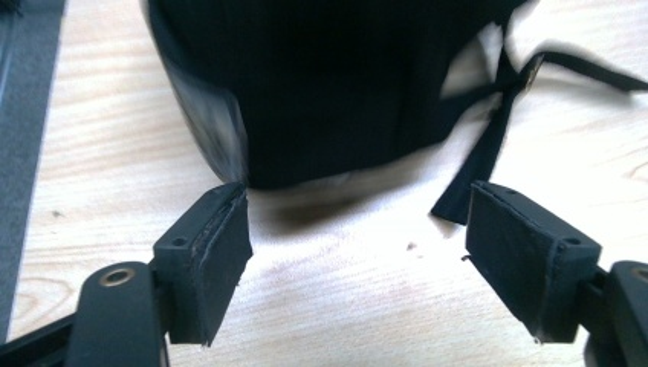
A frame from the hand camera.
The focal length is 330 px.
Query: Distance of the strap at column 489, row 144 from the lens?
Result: 6.5 in.
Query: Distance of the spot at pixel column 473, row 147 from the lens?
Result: 6.5 in.
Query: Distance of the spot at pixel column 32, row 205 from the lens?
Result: 6.0 in.
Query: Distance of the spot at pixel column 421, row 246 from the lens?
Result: 5.7 in.
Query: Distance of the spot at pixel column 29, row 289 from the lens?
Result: 5.4 in.
